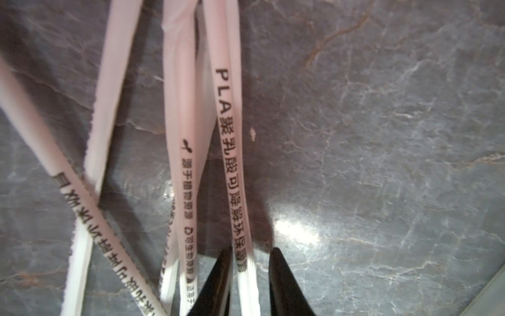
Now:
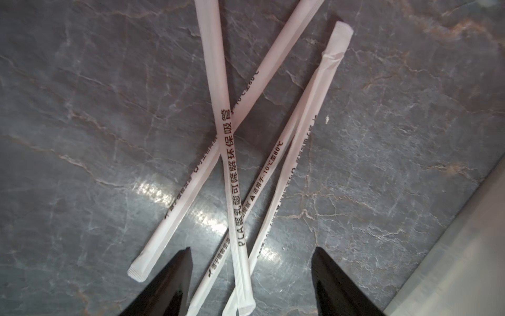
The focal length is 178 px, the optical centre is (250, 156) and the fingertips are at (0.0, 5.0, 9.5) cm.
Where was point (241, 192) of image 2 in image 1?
[150, 265]
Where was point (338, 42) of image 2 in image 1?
out of view
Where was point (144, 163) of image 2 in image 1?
[15, 250]
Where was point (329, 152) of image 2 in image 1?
[271, 181]
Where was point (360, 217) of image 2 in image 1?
[352, 258]
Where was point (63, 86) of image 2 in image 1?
out of view
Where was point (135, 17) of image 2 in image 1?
out of view
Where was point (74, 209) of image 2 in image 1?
out of view
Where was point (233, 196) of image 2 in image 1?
[123, 283]
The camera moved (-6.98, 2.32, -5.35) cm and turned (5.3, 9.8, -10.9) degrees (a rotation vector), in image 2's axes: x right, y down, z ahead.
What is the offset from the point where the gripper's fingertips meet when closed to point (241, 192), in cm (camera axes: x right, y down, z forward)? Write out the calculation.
Match in image 1: (150, 265)
Lens distortion: small
With the camera's turn undone = (150, 265) rotated by (-5.3, -9.8, 10.9) degrees = (71, 278)
Disparity in x = 71 - 241 = -170 px
Pixels from centre = 71 - 250 = -179 px
Depth = (focal length · move right - pixels from centre · move ahead) / disparity = (178 · (-6.98) - (-179) · (-5.35)) / (-170) = (-1242.44 - 957.65) / (-170) = -2200.09 / (-170) = 12.9 cm
Right of the camera = (x - centre x) · depth / focal length = (241 - 250) · 12.9 / 178 = -0.7 cm
Down from the camera = (y - centre y) · depth / focal length = (192 - 156) · 12.9 / 178 = 2.6 cm
From the fingertips = (right, down, depth) - fingertips = (-0.7, 2.6, 12.9) - (0.0, 5.0, 9.5) = (-0.7, -2.4, 3.4) cm
Between the fingers? no
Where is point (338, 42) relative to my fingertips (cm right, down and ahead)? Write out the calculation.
Match in image 1: out of view, so can't triangulate
Estimated depth ≈ 11.7 cm
Right of the camera ≈ 5.8 cm
Down from the camera ≈ -7.1 cm
From the fingertips = (right, down, depth) - fingertips = (5.8, -7.1, 11.7) - (0.0, 5.0, 9.5) = (5.8, -12.1, 2.2) cm
Between the fingers? no
